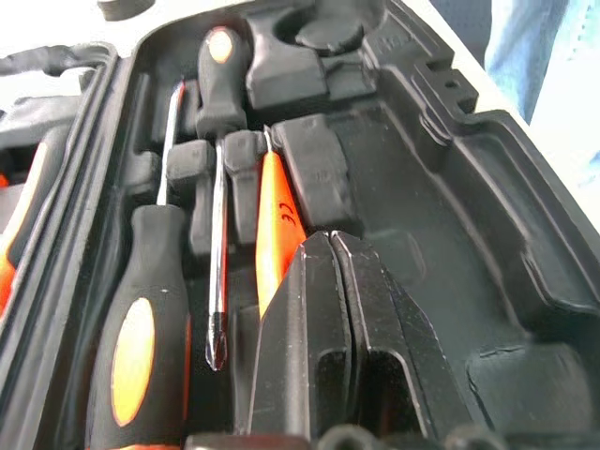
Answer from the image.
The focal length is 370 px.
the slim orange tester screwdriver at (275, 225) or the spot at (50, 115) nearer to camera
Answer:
The slim orange tester screwdriver at (275, 225) is closer to the camera.
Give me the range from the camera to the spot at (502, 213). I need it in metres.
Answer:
Depth: 0.11 m.
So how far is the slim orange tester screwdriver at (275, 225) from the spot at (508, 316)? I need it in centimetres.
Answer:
My estimate is 7 cm.
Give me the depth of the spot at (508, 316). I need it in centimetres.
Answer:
About 10 cm from the camera.
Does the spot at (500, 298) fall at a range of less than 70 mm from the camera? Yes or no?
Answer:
No
